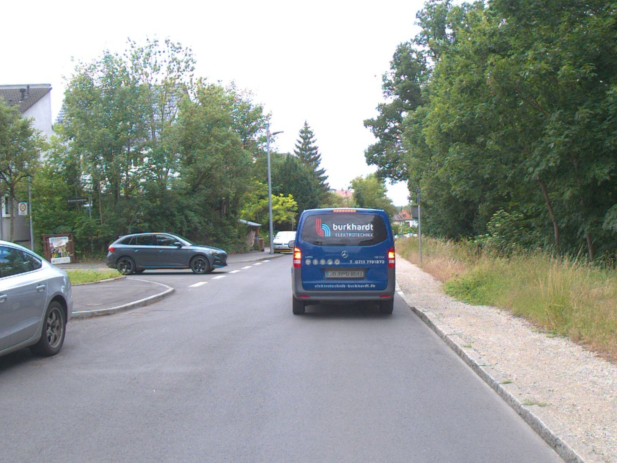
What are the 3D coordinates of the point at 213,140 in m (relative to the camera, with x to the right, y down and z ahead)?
(-5.19, -4.73, 37.15)

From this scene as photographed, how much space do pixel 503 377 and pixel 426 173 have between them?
30.4 meters

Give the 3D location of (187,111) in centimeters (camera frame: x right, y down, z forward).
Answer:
(-710, -670, 3988)

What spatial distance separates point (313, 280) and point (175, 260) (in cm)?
1347

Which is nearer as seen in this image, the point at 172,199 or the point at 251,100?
the point at 172,199

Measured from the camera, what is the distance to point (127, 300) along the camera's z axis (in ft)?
46.8

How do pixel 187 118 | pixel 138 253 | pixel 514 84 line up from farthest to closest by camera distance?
pixel 187 118 → pixel 138 253 → pixel 514 84

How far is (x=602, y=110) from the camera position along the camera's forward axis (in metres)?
17.1

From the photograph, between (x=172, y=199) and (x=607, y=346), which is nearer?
(x=607, y=346)

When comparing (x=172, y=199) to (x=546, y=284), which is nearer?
(x=546, y=284)

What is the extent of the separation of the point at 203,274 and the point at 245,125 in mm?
21032

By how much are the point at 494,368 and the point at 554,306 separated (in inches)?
128

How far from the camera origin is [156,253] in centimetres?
2424

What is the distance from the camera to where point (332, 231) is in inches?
461

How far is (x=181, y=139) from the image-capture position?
1314 inches

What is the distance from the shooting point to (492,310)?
11867mm

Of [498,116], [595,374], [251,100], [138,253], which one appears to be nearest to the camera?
[595,374]

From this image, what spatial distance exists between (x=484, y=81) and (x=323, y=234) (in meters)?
10.5

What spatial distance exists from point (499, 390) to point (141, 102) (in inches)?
1183

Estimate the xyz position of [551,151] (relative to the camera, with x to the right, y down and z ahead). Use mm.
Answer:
(6694, -2087, 18406)

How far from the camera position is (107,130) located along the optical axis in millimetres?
30719

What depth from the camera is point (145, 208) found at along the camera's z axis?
34055 millimetres

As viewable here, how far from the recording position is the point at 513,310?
1169 cm
